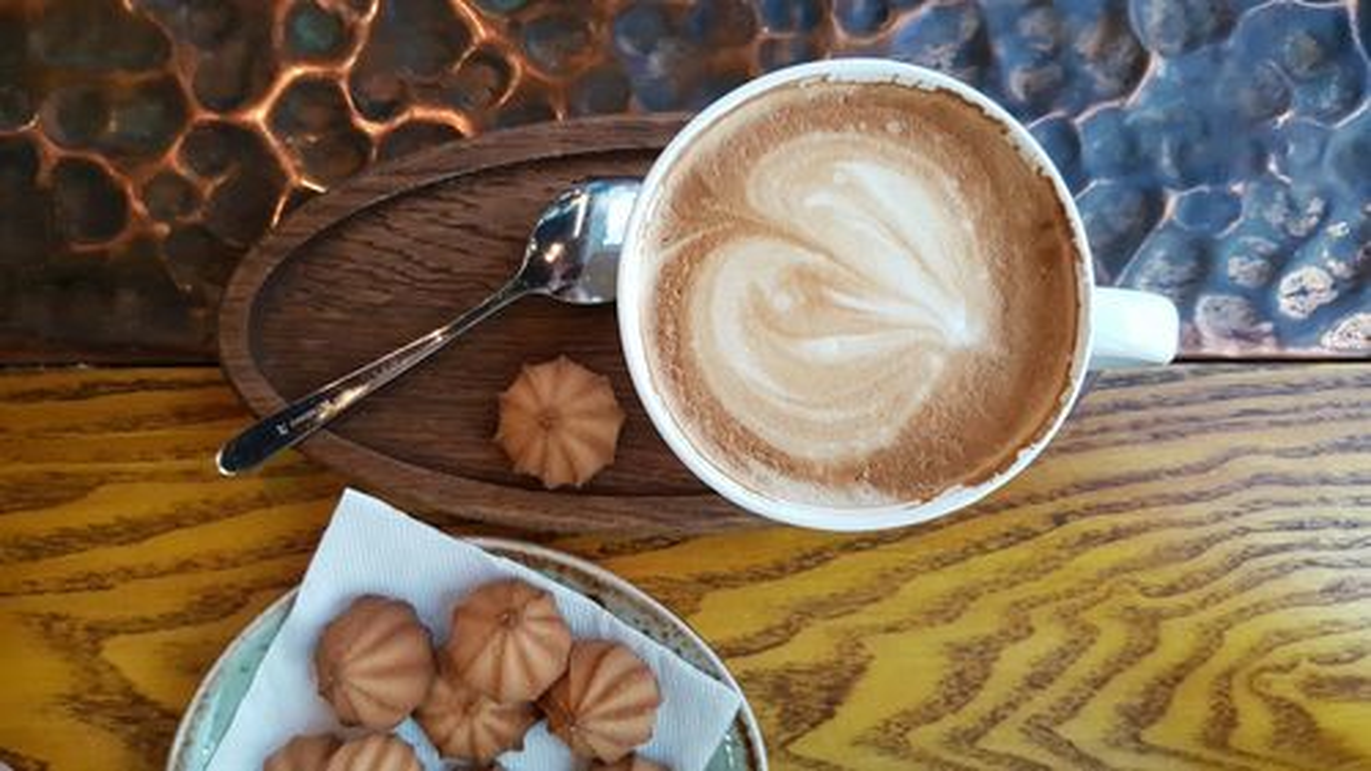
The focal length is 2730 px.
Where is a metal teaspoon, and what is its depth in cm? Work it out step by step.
Location: (547, 273)
Opposite edges: (223, 470), (634, 196)
Apparent span = sqrt((634 - 223)**2 + (470 - 196)**2) = 494 px
Physical span ~ 12.5 cm
Depth = focal length * physical span / apparent span = 2730 * 12.5 / 494 = 69.1 cm
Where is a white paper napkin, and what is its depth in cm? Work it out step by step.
Location: (434, 591)
Opposite edges: (292, 618), (736, 695)
Apparent span = sqrt((736 - 292)**2 + (695 - 618)**2) = 451 px
Physical span ~ 11.8 cm
Depth = focal length * physical span / apparent span = 2730 * 11.8 / 451 = 71.4 cm
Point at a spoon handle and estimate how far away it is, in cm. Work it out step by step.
Location: (349, 390)
Opposite edges: (217, 465), (525, 286)
Apparent span = sqrt((525 - 217)**2 + (465 - 286)**2) = 356 px
Physical span ~ 9.0 cm
Depth = focal length * physical span / apparent span = 2730 * 9.0 / 356 = 69.0 cm
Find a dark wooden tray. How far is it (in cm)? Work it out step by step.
Location: (429, 281)
Opposite edges: (302, 209), (714, 528)
Apparent span = sqrt((714 - 302)**2 + (528 - 209)**2) = 521 px
Physical span ~ 13.4 cm
Depth = focal length * physical span / apparent span = 2730 * 13.4 / 521 = 70.2 cm
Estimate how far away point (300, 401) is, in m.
0.690
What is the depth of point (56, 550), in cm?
73.0
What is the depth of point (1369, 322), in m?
0.739
